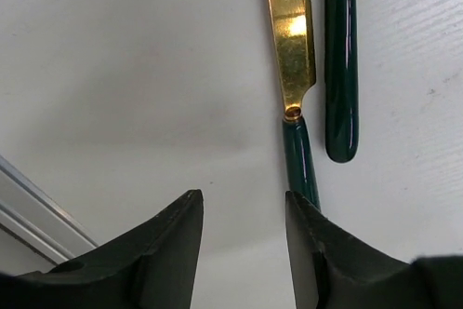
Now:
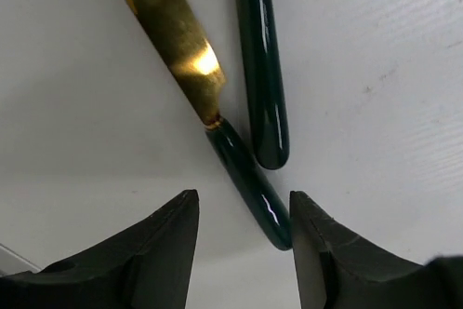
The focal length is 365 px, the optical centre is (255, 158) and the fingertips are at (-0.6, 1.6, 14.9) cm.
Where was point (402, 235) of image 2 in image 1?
[452, 232]
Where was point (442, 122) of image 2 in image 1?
out of view
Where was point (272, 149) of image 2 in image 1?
[342, 143]
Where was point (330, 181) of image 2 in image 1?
[391, 177]
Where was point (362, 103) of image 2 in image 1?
[425, 104]
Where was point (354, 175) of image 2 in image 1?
[414, 171]
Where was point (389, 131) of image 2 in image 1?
[448, 130]
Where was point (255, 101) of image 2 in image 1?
[332, 99]
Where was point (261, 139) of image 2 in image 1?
[333, 134]
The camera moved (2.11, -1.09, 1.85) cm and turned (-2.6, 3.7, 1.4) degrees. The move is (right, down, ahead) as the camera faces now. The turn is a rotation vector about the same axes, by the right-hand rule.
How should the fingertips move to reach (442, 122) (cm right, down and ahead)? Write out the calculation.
Match in image 1: out of view, so can't triangulate
Depth ≈ 14.6 cm
Right of the camera = (x - centre x) · depth / focal length = (442 - 255) · 14.6 / 365 = 7.5 cm
Down from the camera = (y - centre y) · depth / focal length = (122 - 158) · 14.6 / 365 = -1.4 cm
From the fingertips = (right, down, depth) - fingertips = (7.5, -1.4, 14.6) - (-0.6, 1.6, 14.9) = (8.1, -3.0, -0.3) cm
Between the fingers? no
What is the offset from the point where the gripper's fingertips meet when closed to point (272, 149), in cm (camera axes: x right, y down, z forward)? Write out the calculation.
Match in image 1: (342, 143)
Lens distortion: small
With the camera's turn undone = (342, 143) rotated by (2.6, -3.7, -1.4) degrees = (317, 125)
Disparity in x = 317 - 272 = 45 px
Pixels from centre = 317 - 255 = 62 px
Depth = (focal length · move right - pixels from centre · move ahead) / disparity = (365 · 2.11 - 62 · 1.85) / 45 = (770.15 - 114.7) / 45 = 655.45 / 45 = 14.6 cm
Right of the camera = (x - centre x) · depth / focal length = (272 - 255) · 14.6 / 365 = 0.7 cm
Down from the camera = (y - centre y) · depth / focal length = (149 - 158) · 14.6 / 365 = -0.4 cm
From the fingertips = (right, down, depth) - fingertips = (0.7, -0.4, 14.6) - (-0.6, 1.6, 14.9) = (1.3, -2.0, -0.3) cm
Between the fingers? maybe
